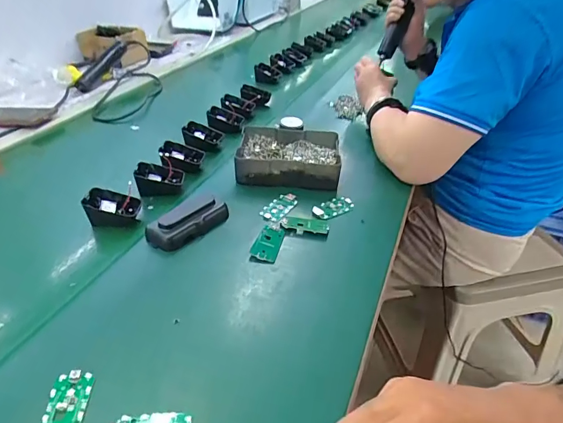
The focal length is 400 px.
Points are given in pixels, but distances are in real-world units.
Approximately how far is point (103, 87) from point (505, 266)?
1.038 meters

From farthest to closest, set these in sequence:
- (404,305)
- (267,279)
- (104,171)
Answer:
(404,305)
(104,171)
(267,279)

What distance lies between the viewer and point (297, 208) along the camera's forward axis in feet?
1.879

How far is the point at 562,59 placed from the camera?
1.762ft

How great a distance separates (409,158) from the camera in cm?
67.8

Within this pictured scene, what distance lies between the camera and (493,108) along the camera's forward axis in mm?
572

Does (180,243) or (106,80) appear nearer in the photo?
(180,243)

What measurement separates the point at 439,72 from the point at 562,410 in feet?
1.622

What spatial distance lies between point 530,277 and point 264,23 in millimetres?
1868

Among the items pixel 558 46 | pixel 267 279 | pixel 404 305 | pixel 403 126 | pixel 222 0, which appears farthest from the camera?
pixel 222 0

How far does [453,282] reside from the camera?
782 millimetres

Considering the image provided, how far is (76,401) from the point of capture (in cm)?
33.2

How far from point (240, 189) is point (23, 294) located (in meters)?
0.528

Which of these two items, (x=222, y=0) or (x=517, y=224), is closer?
(x=517, y=224)

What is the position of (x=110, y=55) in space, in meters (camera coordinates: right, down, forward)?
(-0.457, -0.417, 1.070)

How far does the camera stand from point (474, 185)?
2.257 feet

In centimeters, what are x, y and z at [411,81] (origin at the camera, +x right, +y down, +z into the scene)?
(31.7, -31.5, 97.0)

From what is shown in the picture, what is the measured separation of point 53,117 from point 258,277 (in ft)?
2.152

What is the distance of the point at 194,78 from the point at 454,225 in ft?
3.213

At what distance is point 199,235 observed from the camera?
1.674ft

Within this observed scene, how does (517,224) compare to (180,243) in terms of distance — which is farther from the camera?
(517,224)

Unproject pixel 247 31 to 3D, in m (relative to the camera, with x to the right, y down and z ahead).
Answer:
(-0.134, -0.717, 1.593)

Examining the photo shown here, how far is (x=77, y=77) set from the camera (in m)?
1.007
